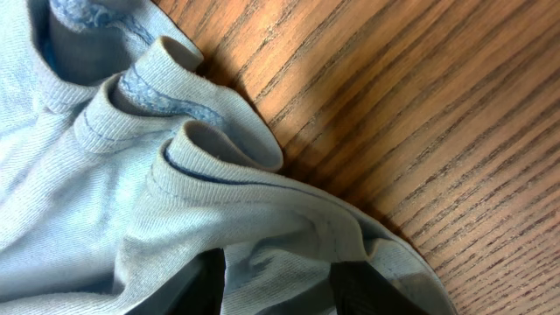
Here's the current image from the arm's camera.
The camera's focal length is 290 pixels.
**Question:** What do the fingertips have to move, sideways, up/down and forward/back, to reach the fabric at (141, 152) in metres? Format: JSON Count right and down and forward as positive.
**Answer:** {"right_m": -0.043, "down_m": -0.035, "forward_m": 0.009}

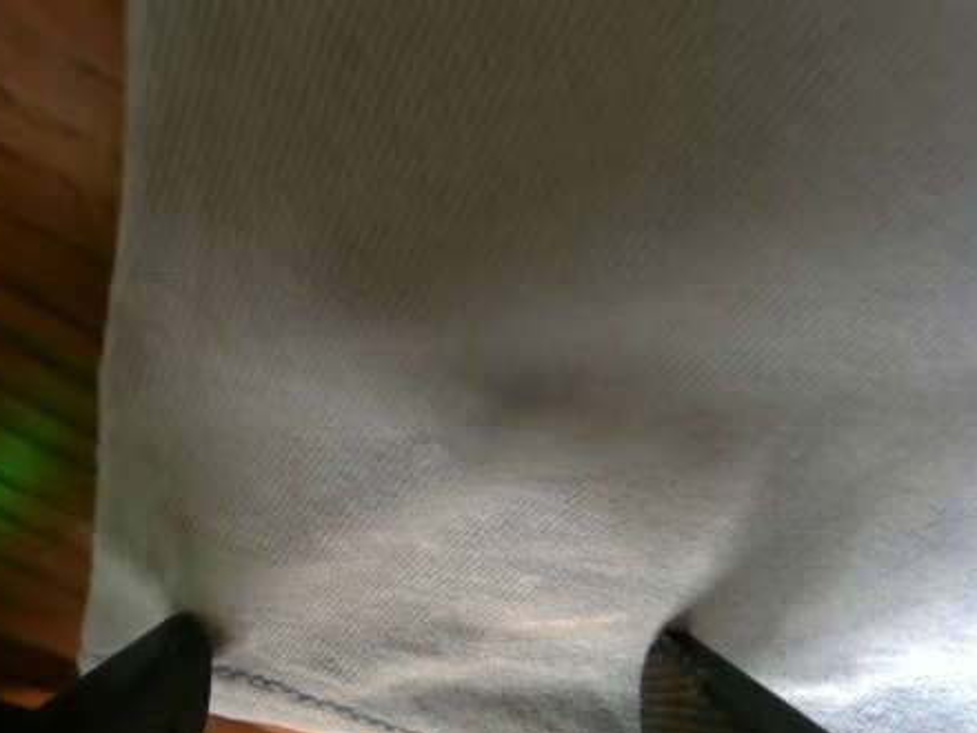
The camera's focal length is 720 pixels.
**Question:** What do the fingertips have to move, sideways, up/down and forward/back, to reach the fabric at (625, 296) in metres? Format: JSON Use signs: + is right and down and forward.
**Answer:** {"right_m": 0.018, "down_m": -0.053, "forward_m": -0.009}

